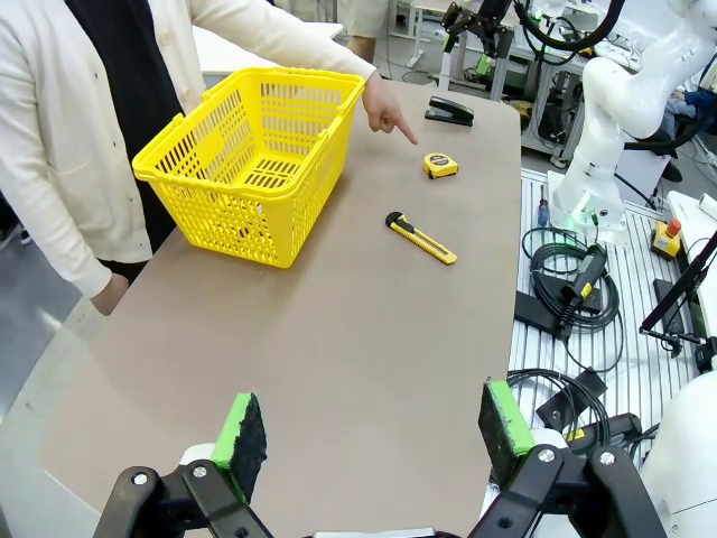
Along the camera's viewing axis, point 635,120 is 62.3 centimeters out.
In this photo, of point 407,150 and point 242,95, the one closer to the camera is point 242,95.
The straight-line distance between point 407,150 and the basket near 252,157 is 32.7 centimeters.
